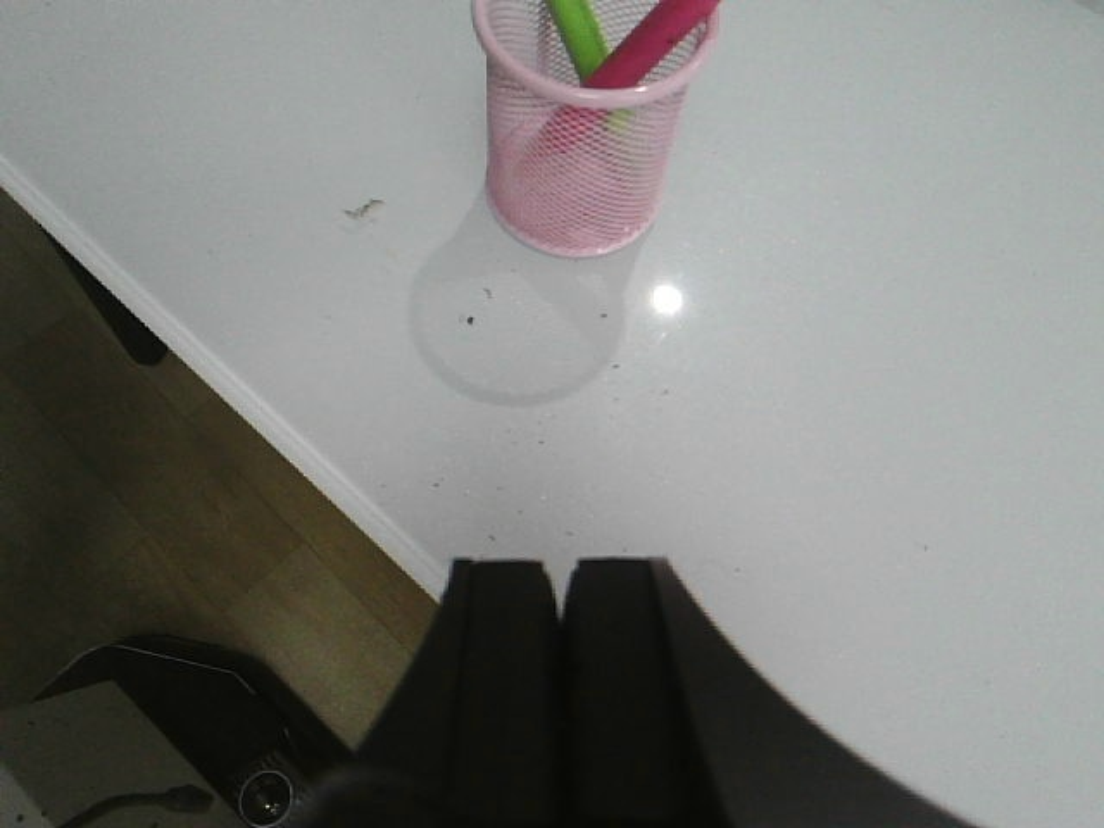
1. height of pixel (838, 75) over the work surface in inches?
About 0.0 inches
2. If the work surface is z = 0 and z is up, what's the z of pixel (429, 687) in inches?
About 8.8 inches
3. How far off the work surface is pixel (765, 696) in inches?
About 9.0 inches
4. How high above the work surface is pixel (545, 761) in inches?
About 9.1 inches
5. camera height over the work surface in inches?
About 12.3 inches
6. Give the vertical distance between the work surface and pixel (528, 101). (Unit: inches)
About 3.3 inches
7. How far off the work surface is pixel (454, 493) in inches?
About 0.0 inches
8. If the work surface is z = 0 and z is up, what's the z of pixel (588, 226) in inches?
About 0.8 inches
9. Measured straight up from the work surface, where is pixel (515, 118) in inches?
About 2.8 inches
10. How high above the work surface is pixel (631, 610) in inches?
About 8.3 inches
